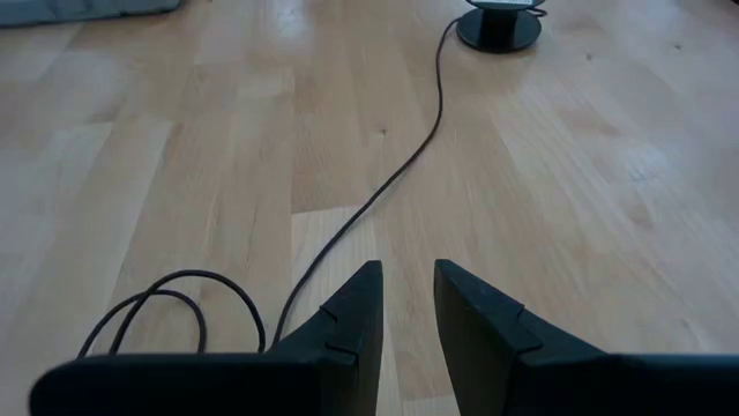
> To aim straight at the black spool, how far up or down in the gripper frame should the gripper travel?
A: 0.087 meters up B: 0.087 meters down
A: 0.087 meters up
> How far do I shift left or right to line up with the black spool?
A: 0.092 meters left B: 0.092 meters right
B: 0.092 meters right
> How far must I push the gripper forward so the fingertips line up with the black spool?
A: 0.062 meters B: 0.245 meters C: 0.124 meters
B: 0.245 meters
